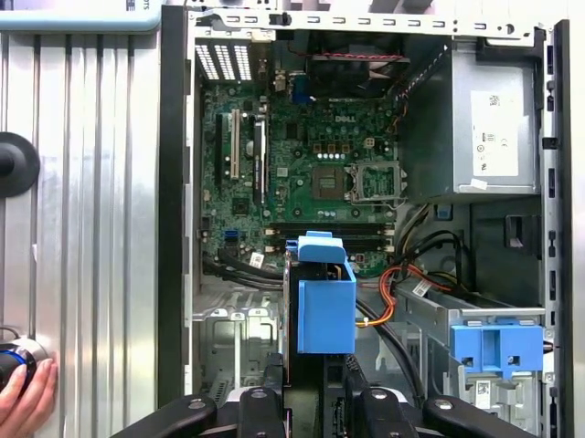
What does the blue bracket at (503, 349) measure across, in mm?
43 millimetres
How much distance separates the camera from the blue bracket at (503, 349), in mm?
311 millimetres
